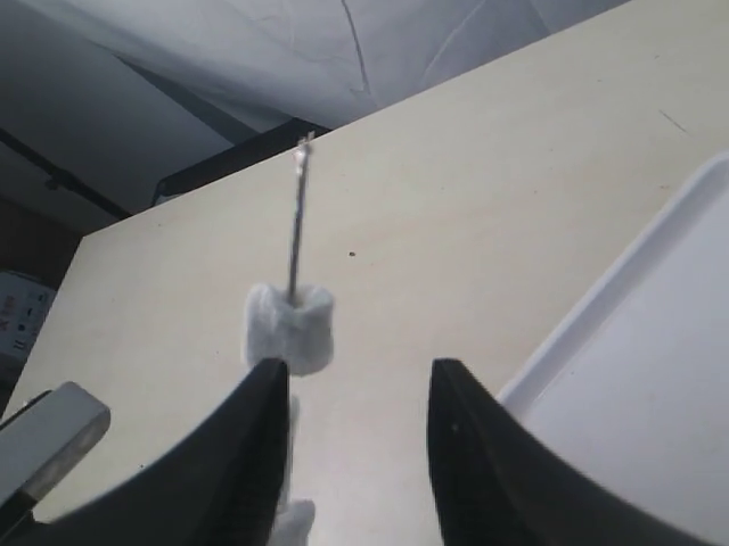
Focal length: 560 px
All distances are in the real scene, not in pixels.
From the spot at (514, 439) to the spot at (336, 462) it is 36 centimeters.
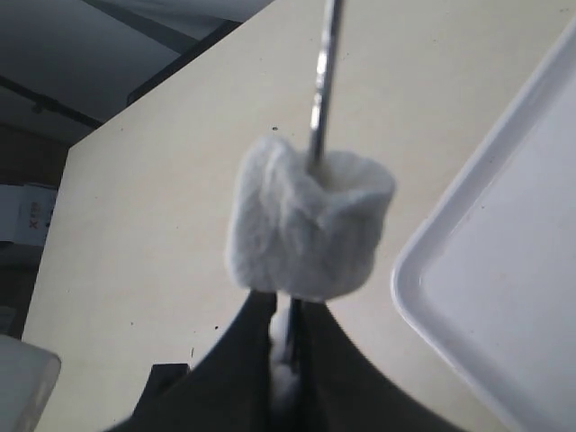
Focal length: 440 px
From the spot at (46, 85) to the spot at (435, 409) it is 146 centimeters.
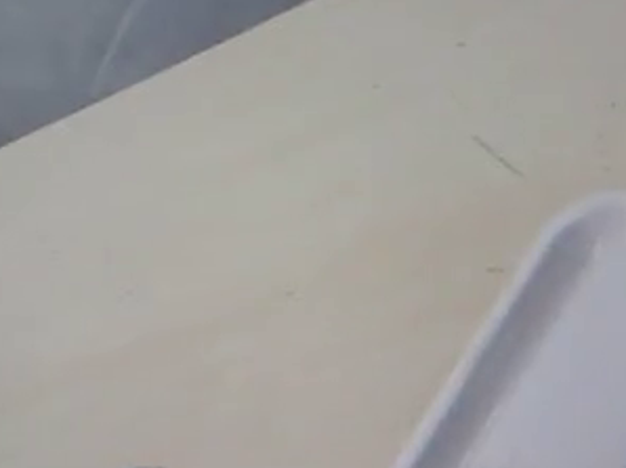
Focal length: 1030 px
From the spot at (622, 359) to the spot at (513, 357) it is 4 centimeters.
